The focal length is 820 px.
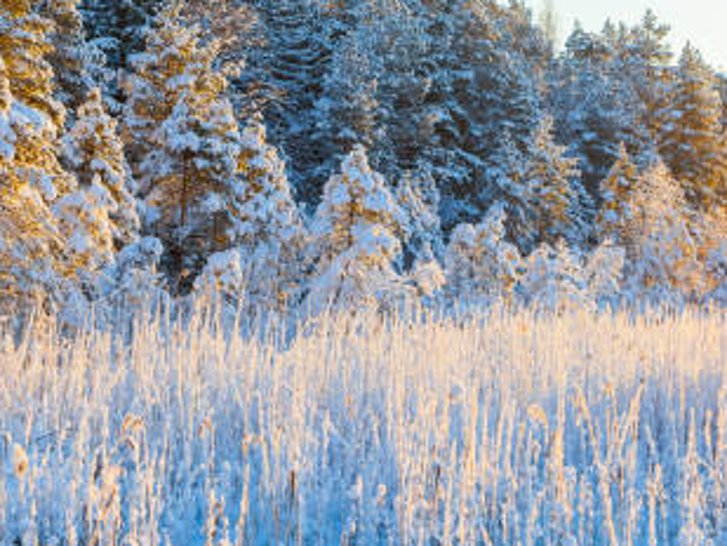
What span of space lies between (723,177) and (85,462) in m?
46.3

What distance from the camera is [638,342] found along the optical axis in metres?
7.55

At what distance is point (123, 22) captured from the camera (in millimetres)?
31581

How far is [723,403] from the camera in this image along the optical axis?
198 inches

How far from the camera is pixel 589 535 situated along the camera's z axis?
12.3ft

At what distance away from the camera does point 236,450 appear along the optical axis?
500cm

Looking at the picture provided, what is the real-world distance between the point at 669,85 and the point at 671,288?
89.6ft

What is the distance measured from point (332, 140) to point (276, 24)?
8012 mm

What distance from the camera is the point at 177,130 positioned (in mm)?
16796

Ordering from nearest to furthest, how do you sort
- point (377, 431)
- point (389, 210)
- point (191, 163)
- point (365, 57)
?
point (377, 431) < point (389, 210) < point (191, 163) < point (365, 57)

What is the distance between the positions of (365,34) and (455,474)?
106ft

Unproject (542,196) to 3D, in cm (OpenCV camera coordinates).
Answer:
(751, -325, 3417)

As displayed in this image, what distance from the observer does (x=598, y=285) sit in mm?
20252

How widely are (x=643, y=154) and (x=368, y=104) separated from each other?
18.2 metres

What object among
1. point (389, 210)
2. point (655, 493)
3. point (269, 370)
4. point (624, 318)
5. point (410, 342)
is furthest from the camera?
point (389, 210)

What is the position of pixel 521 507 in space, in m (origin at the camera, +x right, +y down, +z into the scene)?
(0.78, 1.15, 4.16)

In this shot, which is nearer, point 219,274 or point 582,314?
point 582,314

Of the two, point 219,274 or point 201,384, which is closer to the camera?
point 201,384

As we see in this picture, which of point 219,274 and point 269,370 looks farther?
point 219,274

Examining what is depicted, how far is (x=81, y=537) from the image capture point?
11.9 feet

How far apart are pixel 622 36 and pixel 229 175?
49.9 m

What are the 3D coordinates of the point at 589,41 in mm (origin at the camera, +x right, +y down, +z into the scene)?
(14682, -15107, 52118)

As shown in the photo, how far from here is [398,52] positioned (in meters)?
34.7
